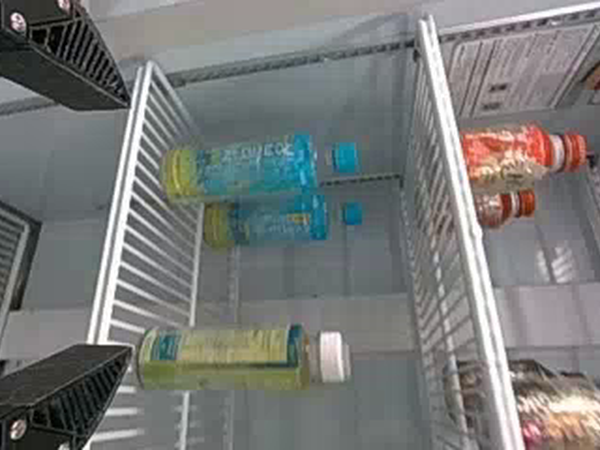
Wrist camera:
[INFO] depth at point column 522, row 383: 32 cm
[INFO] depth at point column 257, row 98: 50 cm
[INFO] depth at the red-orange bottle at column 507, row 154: 38 cm
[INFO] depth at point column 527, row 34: 43 cm
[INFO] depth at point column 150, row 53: 43 cm
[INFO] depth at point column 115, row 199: 35 cm
